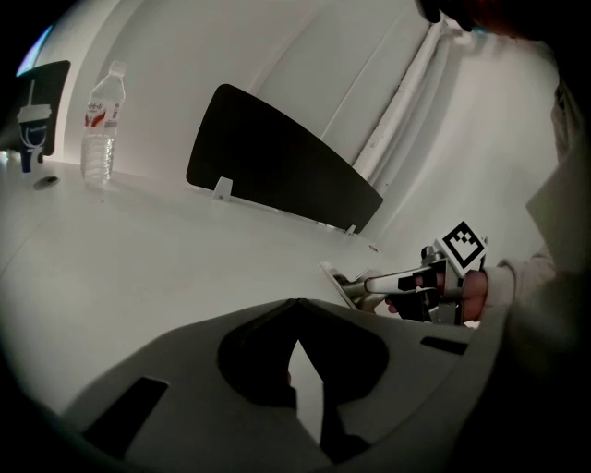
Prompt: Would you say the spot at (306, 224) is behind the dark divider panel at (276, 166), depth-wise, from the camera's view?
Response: Yes.

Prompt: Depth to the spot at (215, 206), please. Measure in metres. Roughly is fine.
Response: Approximately 0.30 metres.

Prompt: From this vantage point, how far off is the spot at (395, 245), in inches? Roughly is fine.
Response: Approximately 34 inches.

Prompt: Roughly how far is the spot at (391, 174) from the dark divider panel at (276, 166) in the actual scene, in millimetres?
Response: Approximately 673 millimetres.

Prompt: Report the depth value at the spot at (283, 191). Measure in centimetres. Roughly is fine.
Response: Approximately 40 centimetres.

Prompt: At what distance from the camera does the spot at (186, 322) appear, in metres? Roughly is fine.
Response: Approximately 0.11 metres.

